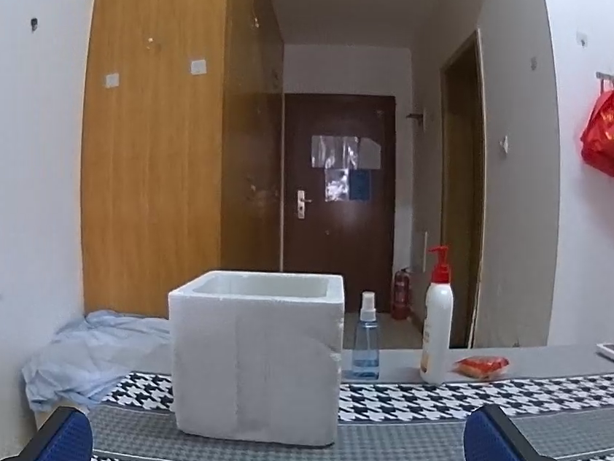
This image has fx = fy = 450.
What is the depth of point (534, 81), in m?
1.524
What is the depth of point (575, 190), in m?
1.390
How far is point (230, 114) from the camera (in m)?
1.736
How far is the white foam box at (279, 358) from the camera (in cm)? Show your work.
True size ≈ 17.4 cm
Endpoints: (173, 354), (340, 361)
Apparent size = √((340 − 173)² + (361 − 354)²) = 167 px
Depth = focal length × true size ÷ apparent size = 450 × 17.4 ÷ 167 = 46.9 cm
